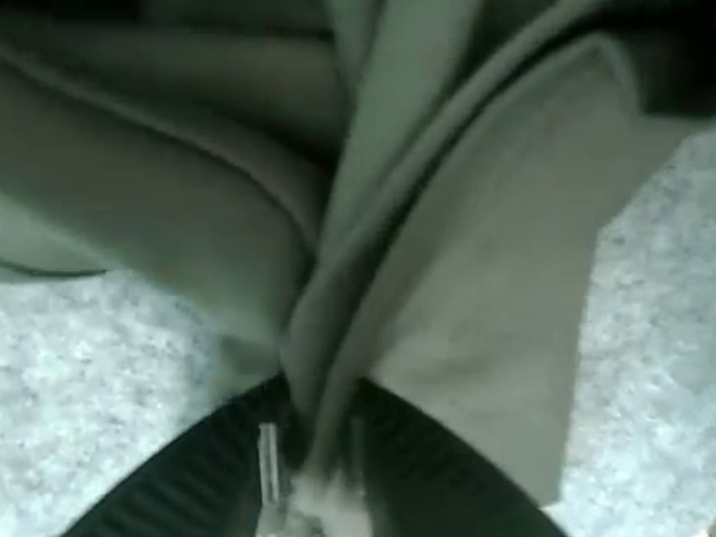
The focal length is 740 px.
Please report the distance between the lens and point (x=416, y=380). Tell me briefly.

Looks like 143 millimeters.

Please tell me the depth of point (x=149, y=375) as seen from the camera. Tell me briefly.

Its depth is about 141 millimeters.

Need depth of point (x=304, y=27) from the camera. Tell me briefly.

Roughly 120 millimeters.

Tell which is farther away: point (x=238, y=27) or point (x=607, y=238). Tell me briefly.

Point (x=607, y=238) is the more distant one.

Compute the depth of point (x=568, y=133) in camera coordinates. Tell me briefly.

I'd say 133 millimeters.

